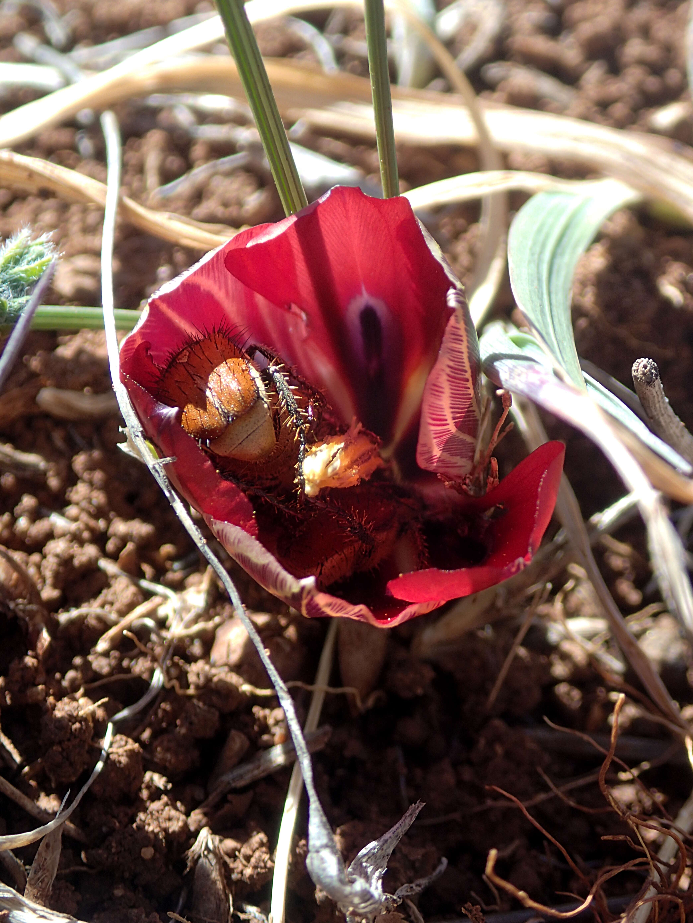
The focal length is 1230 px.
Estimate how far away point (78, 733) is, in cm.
9.8
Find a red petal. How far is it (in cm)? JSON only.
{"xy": [353, 303], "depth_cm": 10.3}
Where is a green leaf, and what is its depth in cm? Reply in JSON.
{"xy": [556, 260], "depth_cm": 11.0}
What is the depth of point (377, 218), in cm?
9.6
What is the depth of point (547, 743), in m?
0.112
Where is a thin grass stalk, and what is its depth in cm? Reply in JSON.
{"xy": [146, 450], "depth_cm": 9.1}
